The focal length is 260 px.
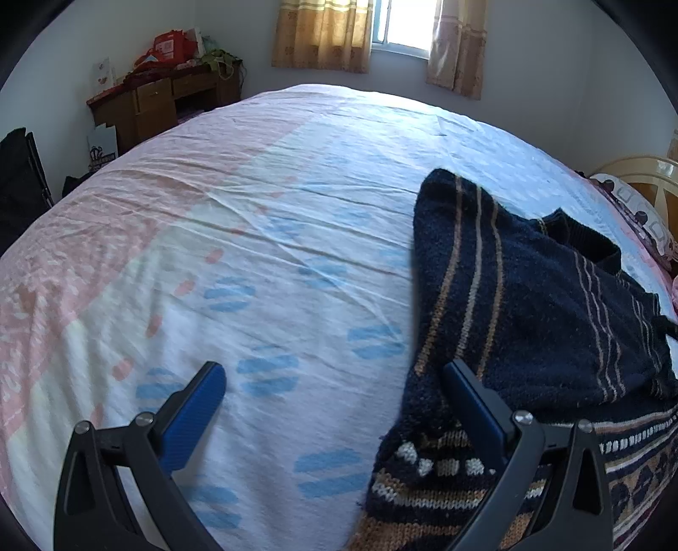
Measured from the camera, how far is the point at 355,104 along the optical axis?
0.55 m

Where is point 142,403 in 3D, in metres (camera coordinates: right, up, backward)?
(-0.090, -0.055, -0.092)

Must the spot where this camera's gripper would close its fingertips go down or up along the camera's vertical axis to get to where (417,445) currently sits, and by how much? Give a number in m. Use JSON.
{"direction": "down", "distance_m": 0.026}

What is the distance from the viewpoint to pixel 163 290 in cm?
13.8

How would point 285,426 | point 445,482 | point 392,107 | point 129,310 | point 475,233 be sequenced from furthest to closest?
point 392,107 > point 475,233 > point 129,310 > point 285,426 > point 445,482

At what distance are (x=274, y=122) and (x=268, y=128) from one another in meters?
0.05

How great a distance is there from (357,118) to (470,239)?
42.4 cm

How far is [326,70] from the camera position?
142.4cm

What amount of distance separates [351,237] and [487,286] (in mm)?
100

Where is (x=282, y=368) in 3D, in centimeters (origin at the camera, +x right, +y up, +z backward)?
(-2.3, -3.7, -11.6)

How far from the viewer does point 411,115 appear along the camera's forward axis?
51.9cm

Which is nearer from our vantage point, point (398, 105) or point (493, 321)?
point (493, 321)

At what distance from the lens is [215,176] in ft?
0.76

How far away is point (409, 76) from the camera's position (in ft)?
4.35

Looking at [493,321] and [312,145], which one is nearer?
[493,321]

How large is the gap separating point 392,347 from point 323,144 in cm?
28.9

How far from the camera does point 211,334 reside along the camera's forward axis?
0.12 meters

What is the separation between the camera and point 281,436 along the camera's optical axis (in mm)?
95

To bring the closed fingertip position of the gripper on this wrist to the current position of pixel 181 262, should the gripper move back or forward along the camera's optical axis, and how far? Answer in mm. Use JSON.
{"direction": "forward", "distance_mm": 23}

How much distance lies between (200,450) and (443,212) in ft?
0.69

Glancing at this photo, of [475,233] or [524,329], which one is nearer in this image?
[524,329]

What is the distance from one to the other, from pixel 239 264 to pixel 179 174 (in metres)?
0.17

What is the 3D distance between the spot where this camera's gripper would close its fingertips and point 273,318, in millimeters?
36

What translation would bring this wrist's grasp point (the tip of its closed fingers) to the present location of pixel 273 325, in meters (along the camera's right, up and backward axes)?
(-0.029, 0.016, -0.001)

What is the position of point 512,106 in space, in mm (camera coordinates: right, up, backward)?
(1355, 1363, -1200)

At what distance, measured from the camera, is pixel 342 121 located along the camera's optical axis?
408mm

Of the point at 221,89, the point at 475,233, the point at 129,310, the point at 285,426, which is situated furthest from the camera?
the point at 221,89
